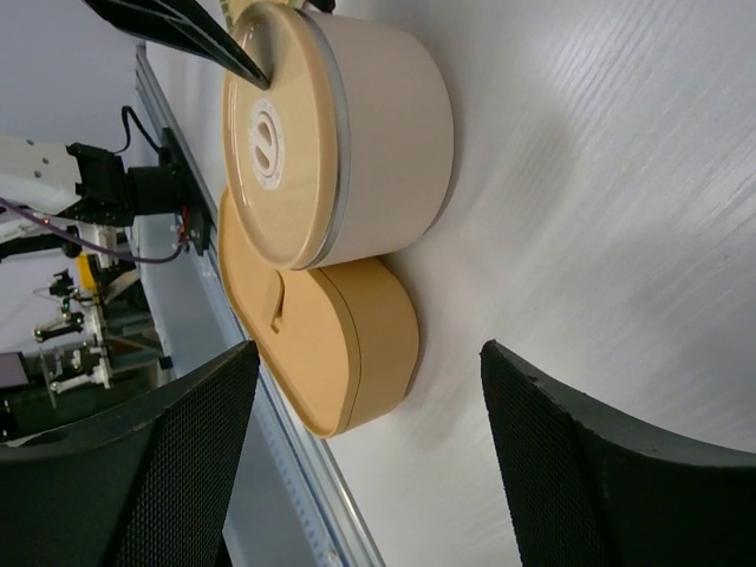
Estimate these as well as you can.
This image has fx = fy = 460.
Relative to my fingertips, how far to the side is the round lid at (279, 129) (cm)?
4 cm left or so.
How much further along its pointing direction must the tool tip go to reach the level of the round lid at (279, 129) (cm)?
About 10 cm along the axis.
